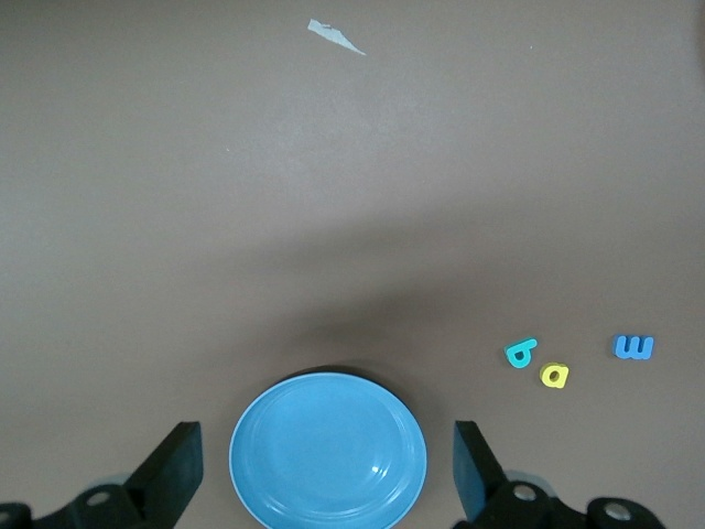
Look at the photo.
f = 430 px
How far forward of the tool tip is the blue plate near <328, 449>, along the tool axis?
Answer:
Approximately 0.267 m
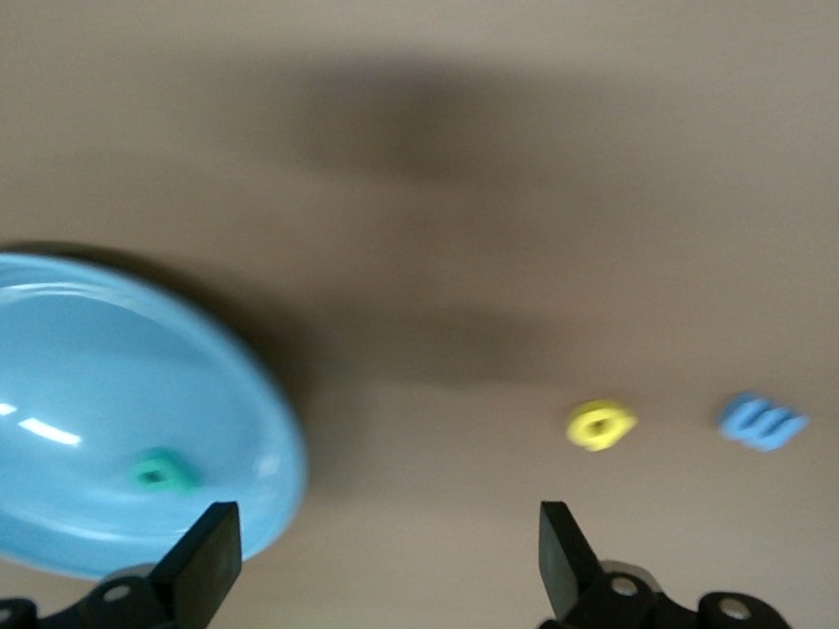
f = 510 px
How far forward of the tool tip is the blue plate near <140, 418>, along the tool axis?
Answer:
Approximately 0.085 m
